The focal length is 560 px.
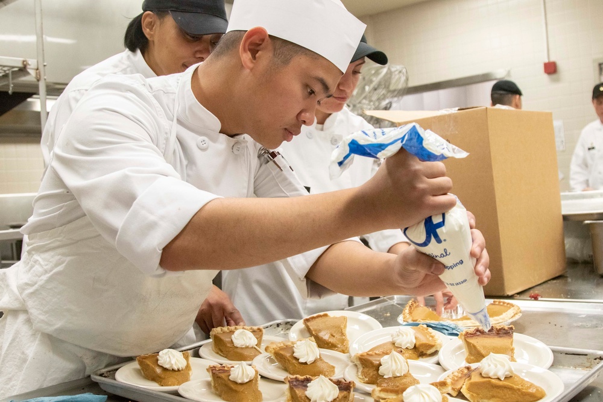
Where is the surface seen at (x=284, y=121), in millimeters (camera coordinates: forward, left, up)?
(1191, 35, 168)

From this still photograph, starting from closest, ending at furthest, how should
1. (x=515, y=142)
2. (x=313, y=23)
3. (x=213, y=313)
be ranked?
(x=313, y=23) < (x=213, y=313) < (x=515, y=142)

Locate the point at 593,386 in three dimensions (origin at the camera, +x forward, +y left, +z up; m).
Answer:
(1.05, -0.54, -0.35)

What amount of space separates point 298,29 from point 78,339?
2.69 feet

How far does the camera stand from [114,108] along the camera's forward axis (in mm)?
1011

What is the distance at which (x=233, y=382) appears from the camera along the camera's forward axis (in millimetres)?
1071

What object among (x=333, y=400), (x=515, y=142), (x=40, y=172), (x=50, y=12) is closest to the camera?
(x=333, y=400)

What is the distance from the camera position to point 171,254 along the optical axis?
0.89 m

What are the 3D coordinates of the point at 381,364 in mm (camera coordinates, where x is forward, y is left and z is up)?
(1117, -158, -325)

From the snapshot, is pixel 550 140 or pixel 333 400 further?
pixel 550 140

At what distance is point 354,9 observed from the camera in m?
6.79

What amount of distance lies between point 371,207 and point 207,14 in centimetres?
142

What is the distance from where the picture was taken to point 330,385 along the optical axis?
100cm

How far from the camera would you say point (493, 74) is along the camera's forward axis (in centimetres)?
629

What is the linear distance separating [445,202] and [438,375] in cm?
48

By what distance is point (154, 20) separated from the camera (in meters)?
2.13

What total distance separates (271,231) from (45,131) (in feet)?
5.57

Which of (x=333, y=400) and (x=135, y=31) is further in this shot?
(x=135, y=31)

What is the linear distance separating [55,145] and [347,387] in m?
0.70

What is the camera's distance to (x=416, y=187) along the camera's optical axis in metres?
0.84

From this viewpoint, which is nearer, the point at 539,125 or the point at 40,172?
the point at 539,125

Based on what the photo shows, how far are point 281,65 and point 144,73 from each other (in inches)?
50.3

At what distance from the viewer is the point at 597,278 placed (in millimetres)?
2279
